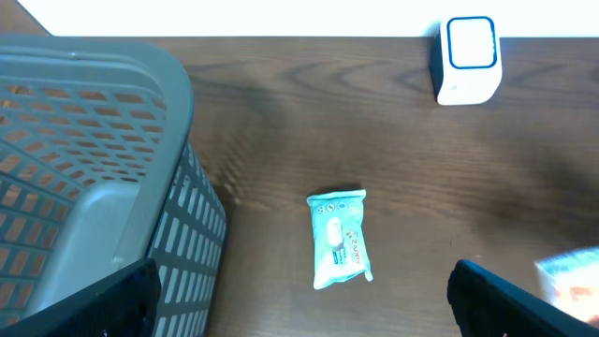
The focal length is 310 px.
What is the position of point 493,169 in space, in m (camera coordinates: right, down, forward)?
(0.295, 0.000, 0.464)

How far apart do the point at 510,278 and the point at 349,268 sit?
0.718 feet

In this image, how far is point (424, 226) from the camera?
0.437 metres

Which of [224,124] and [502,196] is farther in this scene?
[224,124]

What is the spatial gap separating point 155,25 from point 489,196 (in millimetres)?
676

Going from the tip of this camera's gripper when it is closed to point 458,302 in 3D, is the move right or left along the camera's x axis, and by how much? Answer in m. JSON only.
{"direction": "right", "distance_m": 0.049}

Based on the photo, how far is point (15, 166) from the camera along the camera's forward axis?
0.353 metres

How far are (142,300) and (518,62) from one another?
26.45 inches

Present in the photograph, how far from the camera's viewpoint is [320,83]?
548 millimetres

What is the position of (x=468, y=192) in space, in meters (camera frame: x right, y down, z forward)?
(0.250, 0.034, 0.453)

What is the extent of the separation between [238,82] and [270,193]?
227mm

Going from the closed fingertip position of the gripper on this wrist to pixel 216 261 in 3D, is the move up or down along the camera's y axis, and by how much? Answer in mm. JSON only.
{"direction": "down", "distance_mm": 87}

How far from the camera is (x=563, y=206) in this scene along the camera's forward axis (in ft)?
1.428

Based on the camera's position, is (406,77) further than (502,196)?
Yes

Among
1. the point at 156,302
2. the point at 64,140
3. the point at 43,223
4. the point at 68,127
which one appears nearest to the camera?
the point at 156,302

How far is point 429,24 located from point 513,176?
0.306 meters

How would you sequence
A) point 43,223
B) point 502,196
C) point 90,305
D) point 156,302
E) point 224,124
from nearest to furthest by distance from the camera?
point 90,305 < point 156,302 < point 43,223 < point 502,196 < point 224,124

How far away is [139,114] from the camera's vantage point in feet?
0.985

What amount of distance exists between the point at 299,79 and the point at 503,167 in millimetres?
366

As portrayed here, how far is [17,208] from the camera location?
0.362m

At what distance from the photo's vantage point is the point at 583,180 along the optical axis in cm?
45.0

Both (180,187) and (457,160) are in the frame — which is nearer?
(180,187)

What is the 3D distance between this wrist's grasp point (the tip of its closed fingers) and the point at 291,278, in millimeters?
345

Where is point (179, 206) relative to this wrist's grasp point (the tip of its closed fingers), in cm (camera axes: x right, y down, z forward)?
(-10.0, -0.4, 15.5)

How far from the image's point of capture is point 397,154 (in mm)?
483

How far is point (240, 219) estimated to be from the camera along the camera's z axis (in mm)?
458

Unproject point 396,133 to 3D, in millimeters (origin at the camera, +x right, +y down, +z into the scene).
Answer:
(156, -60, 499)
